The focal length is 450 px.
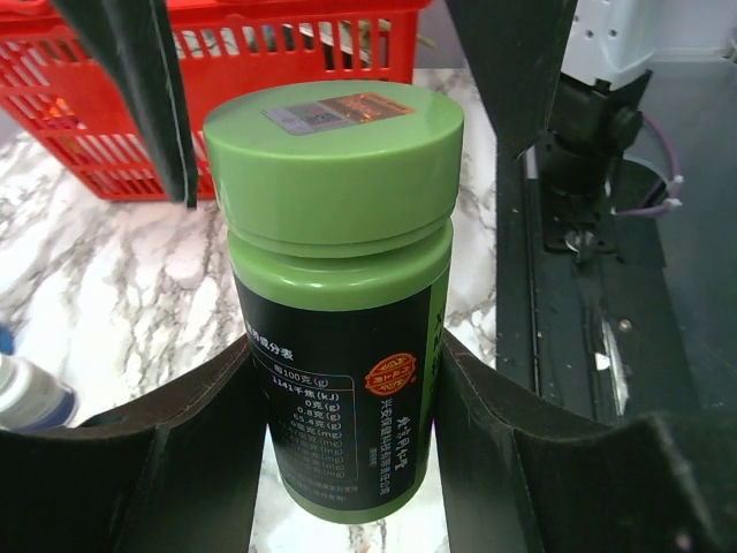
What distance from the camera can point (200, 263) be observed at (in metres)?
0.49

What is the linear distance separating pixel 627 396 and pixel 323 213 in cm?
37.7

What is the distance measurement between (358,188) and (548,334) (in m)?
0.38

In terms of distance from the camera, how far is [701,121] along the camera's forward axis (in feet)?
1.81

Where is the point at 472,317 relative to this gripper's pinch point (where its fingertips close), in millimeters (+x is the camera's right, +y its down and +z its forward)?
(101, 14, 273)

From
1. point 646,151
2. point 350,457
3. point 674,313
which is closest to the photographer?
point 350,457

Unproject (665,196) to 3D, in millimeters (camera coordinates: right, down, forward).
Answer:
(320, -93, 486)

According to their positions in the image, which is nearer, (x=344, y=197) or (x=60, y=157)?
(x=344, y=197)

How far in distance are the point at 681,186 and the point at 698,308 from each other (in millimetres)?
161

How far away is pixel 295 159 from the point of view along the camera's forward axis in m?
0.07

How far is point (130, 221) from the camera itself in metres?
0.54

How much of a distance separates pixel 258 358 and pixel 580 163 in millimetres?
443

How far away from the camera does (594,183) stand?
47.2 centimetres

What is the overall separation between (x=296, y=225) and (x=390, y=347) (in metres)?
0.03

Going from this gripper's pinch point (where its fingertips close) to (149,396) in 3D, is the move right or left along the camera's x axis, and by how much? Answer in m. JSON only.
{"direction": "left", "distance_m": 0.038}

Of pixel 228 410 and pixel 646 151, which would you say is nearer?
pixel 228 410

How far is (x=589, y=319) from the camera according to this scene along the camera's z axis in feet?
1.35

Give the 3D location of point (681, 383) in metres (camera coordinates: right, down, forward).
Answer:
(0.254, 0.083, 0.366)

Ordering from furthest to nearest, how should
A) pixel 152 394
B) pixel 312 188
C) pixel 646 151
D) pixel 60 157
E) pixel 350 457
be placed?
pixel 646 151 > pixel 60 157 > pixel 350 457 > pixel 152 394 > pixel 312 188

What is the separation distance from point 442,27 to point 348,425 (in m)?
0.71

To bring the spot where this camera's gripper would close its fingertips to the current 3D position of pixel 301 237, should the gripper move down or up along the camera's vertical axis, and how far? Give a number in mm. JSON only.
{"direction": "up", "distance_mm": 26}

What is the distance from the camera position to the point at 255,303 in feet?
0.30

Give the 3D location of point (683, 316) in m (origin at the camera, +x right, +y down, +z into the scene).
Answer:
(0.280, 0.031, 0.401)

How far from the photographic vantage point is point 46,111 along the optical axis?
0.44 metres

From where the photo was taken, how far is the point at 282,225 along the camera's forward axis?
75 mm

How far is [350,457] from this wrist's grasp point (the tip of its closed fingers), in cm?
4.6

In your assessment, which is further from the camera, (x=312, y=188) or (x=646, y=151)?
(x=646, y=151)
